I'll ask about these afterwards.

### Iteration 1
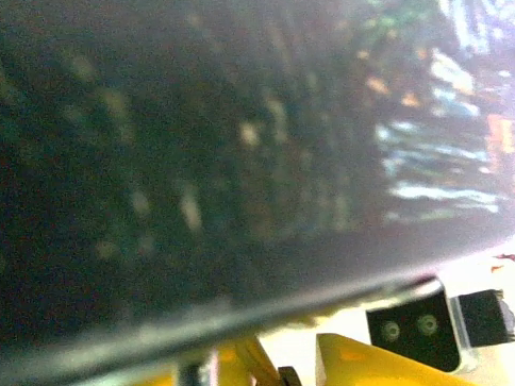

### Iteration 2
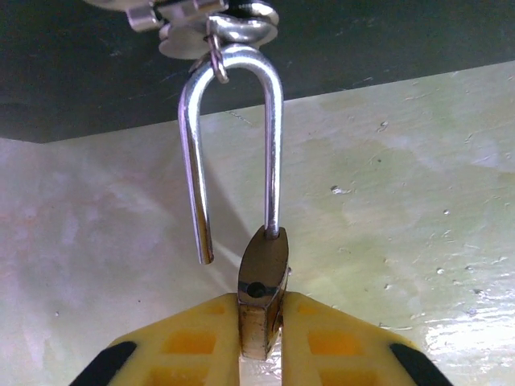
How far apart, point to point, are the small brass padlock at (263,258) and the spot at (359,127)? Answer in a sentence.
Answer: From the small brass padlock at (263,258) to the spot at (359,127) it is 55 mm.
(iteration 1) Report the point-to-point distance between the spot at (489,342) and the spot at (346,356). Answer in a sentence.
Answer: The estimated distance from the spot at (346,356) to the spot at (489,342) is 130 mm.
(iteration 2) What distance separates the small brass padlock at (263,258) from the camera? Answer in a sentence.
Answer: In camera coordinates, the small brass padlock at (263,258) has a depth of 89 mm.
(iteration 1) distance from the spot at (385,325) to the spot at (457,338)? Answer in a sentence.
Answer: The distance separating the spot at (385,325) and the spot at (457,338) is roughly 33 mm.
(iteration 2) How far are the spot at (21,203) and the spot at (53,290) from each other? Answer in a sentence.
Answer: distance from the spot at (21,203) to the spot at (53,290) is roughly 44 mm
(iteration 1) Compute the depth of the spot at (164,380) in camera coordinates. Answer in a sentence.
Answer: The distance from the camera to the spot at (164,380) is 72 mm.
